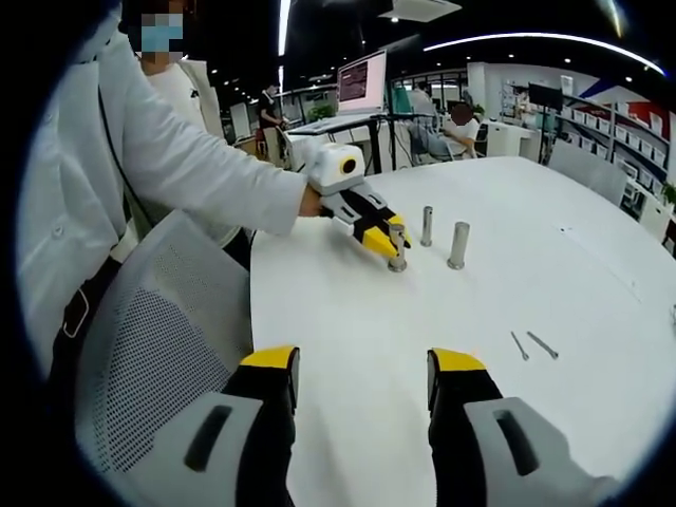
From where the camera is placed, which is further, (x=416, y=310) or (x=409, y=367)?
(x=416, y=310)

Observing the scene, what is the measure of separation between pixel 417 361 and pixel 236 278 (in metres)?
0.28

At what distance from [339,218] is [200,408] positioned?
0.27m

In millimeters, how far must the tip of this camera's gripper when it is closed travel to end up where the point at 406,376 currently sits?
91

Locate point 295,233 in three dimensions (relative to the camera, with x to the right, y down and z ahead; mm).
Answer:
(-107, -41, 419)

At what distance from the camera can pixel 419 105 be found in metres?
2.65

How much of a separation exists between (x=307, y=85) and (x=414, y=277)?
5763mm

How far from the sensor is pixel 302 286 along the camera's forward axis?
0.30 m

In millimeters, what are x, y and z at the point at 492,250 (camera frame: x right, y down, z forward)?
(223, -7, 304)

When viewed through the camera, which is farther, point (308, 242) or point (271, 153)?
point (271, 153)

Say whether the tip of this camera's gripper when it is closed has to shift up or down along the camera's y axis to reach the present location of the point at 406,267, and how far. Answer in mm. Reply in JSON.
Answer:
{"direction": "up", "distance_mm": 45}

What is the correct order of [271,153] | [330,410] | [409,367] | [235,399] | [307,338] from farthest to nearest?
[271,153], [307,338], [409,367], [330,410], [235,399]

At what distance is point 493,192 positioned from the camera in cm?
47.2

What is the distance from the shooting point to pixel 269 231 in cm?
35.6

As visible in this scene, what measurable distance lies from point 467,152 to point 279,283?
250.0 centimetres

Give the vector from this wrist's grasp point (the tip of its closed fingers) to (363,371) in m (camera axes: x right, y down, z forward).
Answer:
(0.008, 0.049, 0.069)

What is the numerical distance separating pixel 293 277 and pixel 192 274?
0.15 meters

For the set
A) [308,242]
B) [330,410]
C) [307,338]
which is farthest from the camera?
[308,242]

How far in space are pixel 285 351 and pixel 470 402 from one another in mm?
90

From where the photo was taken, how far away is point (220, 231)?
1.706 feet

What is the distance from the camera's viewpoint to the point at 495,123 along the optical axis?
268.4cm

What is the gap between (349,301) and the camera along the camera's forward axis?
0.27 metres

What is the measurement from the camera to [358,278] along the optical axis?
0.30 meters

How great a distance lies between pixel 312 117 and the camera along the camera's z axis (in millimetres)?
2510

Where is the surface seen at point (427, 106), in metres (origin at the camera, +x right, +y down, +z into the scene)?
(1.129, -2.217, 2.652)

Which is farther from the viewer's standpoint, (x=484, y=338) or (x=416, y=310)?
(x=416, y=310)

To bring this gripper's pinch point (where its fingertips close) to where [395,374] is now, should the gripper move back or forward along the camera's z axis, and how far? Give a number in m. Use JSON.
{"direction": "forward", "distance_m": 0.062}
